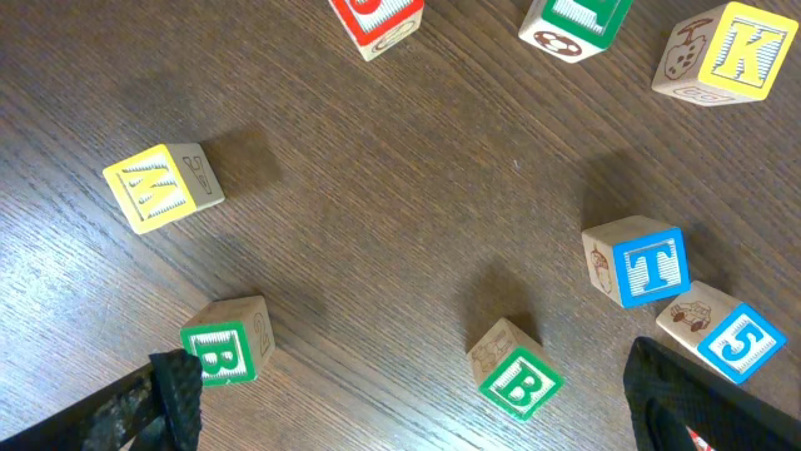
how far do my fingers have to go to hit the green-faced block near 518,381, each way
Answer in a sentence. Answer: Move 5.5 centimeters right, 7.5 centimeters down and 6.6 centimeters forward.
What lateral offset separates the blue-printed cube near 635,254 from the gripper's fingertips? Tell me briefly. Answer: From here, 10.2 centimeters right.
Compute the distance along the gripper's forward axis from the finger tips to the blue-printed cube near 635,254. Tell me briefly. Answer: 8.1 centimeters more.
